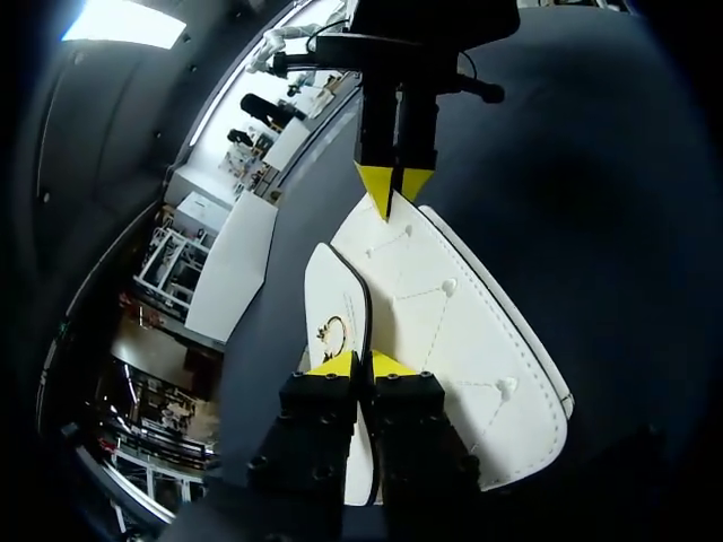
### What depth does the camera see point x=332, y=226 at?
Somewhere near 0.366 m.

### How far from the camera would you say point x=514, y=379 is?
About 0.066 m.

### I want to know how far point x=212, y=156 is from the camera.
Close to 4.468 m.

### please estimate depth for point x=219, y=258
I'd say 0.471 m.

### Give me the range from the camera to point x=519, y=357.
0.068 m.

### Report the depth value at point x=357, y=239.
About 0.190 m from the camera.

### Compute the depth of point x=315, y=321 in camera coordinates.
Depth: 0.176 m.

